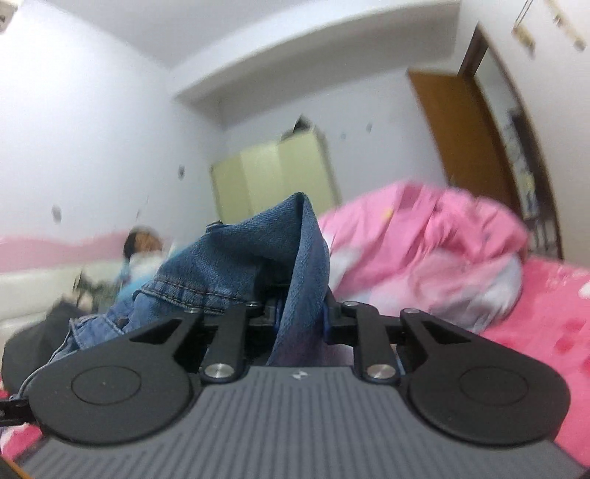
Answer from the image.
**When you look at this photo, can you tell me which of the two, the pink quilt at (435, 236) or pixel (493, 92), is positioned farther away from the camera that took it?**
Pixel (493, 92)

**Could you estimate how far pixel (409, 136) is from the camera?**
Around 2.43 metres

**Measure pixel (282, 133) to the pink quilt at (435, 236), straight line.**
Around 2.36 metres

